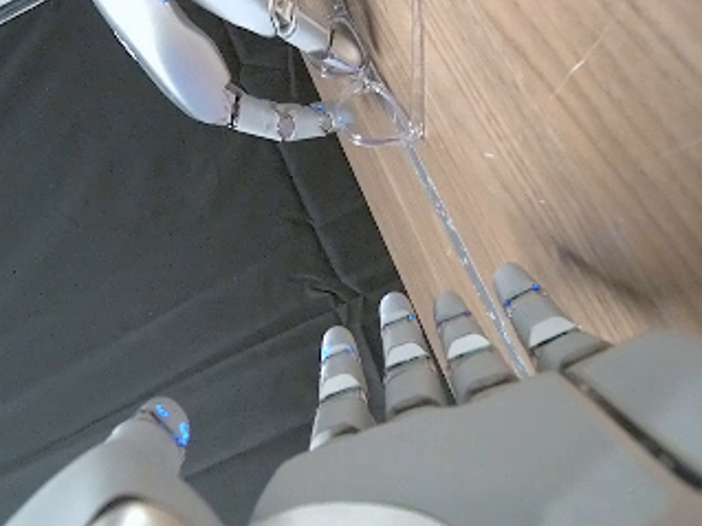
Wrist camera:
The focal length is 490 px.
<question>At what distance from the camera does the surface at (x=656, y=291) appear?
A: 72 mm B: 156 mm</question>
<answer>B: 156 mm</answer>
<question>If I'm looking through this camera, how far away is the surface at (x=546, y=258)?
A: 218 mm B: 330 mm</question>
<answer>A: 218 mm</answer>
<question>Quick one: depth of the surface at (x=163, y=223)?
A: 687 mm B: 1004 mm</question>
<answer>A: 687 mm</answer>
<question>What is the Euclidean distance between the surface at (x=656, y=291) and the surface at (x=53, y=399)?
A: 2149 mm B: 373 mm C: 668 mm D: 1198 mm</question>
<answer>C: 668 mm</answer>
